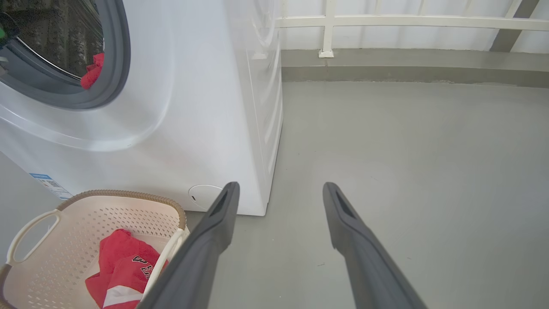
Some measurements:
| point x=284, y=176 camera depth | 0.56 metres |
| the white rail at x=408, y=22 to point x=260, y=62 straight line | 0.85 metres |
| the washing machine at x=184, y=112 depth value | 0.28 metres |
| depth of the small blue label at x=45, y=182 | 0.49 metres |
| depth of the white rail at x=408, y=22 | 0.83 metres |
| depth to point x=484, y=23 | 0.80 metres |
